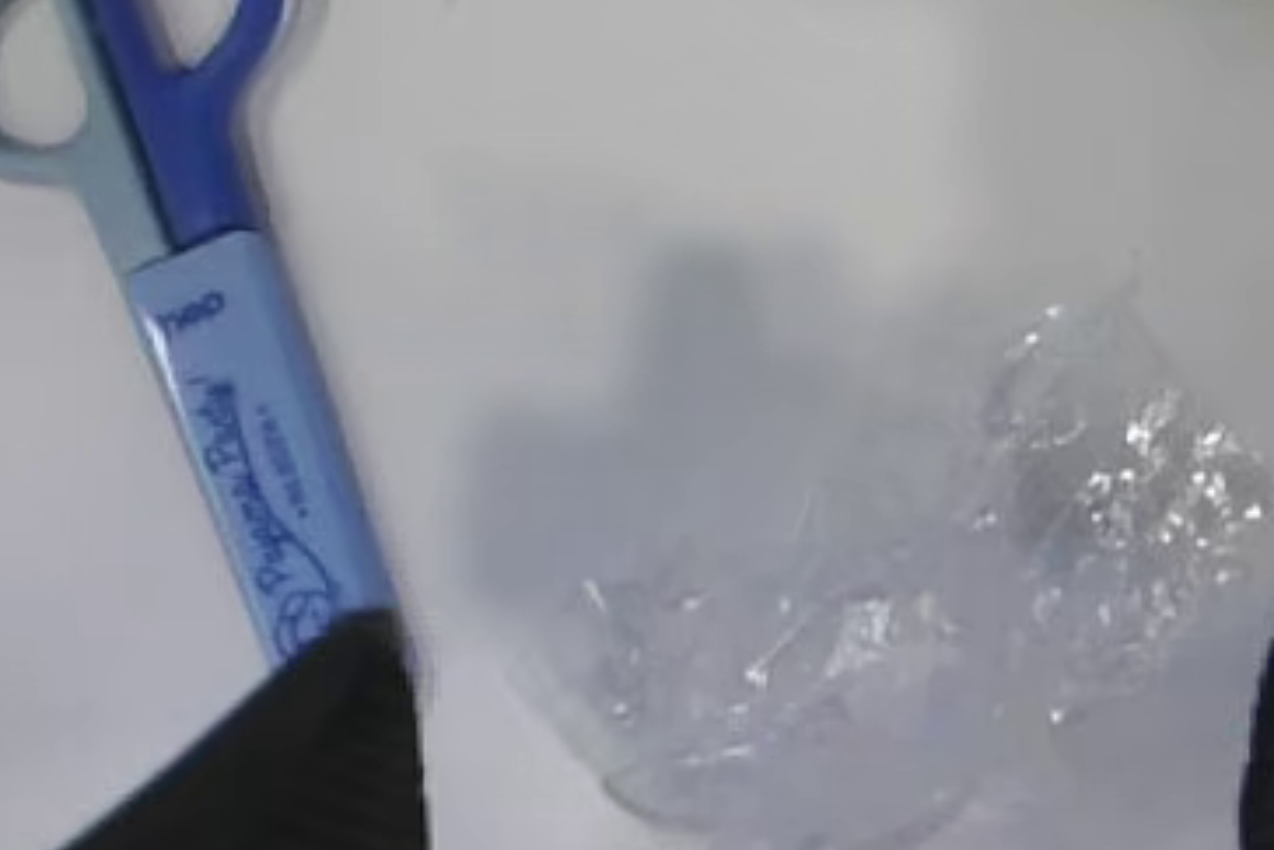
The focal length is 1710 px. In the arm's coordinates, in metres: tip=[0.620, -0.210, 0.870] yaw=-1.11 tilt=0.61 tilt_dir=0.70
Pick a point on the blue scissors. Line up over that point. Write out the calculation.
Blue scissors: pixel (152, 162)
Going straight down, the gripper lands at: (926, 619)
Offset right in the image ≈ -0.102 m
Offset up in the image ≈ 0.061 m
Image right, in the arm's axes = (cos(yaw), sin(yaw)) = (cos(-1.11), sin(-1.11)) = (0.445, -0.896)
Image up, in the arm's axes = (-sin(yaw), cos(yaw)) = (0.896, 0.445)
Move = offset right × image right + offset up × image up = -0.102 × (0.445, -0.896) + 0.061 × (0.896, 0.445) = (0.009, 0.119) m
Target = tip + move = (0.620, -0.210) + (0.009, 0.119) = (0.629, -0.091) m
Length of the move = √(0.009² + 0.119²) = 0.119 m
Already lined up (within 0.02 m)? 0.119 ≥ 0.02, so no
